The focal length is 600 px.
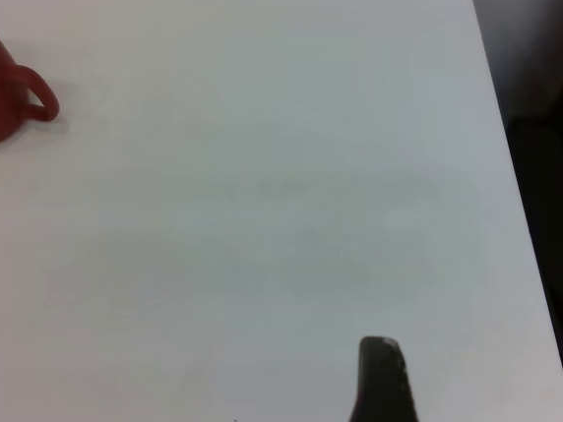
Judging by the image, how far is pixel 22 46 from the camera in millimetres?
605

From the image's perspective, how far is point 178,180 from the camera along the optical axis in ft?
1.753

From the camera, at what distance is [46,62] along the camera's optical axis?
1.953ft

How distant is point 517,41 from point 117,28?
633 millimetres

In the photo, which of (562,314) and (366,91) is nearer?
(366,91)

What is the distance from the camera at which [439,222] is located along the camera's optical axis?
20.49 inches

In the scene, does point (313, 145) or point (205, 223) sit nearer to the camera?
point (205, 223)

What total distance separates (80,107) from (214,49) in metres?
0.144

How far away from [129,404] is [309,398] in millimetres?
132

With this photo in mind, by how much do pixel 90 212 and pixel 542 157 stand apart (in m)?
0.653

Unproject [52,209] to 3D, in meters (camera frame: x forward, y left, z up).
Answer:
(0.517, 0.196, 0.002)

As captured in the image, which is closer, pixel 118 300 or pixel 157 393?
pixel 157 393

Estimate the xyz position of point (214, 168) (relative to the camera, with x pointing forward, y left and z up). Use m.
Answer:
(0.541, 0.061, 0.038)

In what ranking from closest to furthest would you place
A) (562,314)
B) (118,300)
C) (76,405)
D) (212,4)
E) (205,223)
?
(76,405), (118,300), (205,223), (212,4), (562,314)

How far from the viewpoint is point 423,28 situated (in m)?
0.633

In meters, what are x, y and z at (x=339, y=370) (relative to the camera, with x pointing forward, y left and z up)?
(0.457, -0.044, -0.122)

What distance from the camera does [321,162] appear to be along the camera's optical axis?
1.795ft

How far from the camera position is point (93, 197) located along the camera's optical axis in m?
0.524

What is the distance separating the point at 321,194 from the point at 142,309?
0.182 meters

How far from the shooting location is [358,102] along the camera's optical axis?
582 millimetres

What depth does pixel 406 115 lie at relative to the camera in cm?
57.6

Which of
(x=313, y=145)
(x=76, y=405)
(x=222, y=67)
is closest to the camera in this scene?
(x=76, y=405)

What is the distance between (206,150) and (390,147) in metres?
0.171
